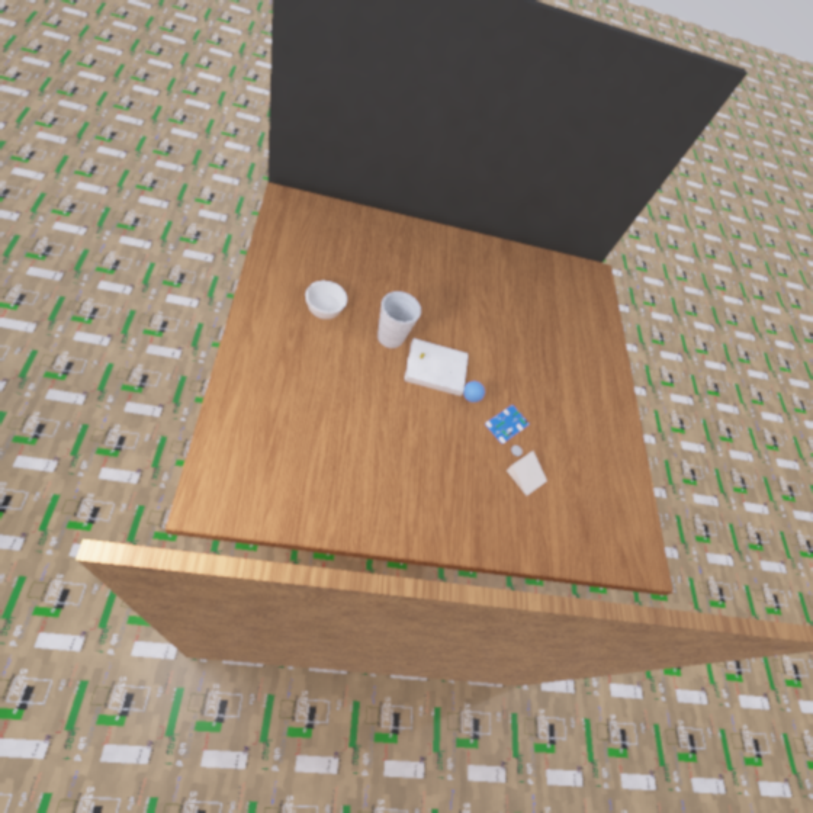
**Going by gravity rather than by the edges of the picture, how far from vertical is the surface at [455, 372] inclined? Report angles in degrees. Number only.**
90

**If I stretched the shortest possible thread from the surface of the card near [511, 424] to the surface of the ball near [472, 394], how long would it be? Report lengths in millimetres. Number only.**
45

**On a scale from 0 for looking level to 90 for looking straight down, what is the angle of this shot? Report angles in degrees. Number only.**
57

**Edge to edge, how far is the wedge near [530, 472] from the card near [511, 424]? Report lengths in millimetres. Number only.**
49

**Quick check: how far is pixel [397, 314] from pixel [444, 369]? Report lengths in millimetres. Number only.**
154

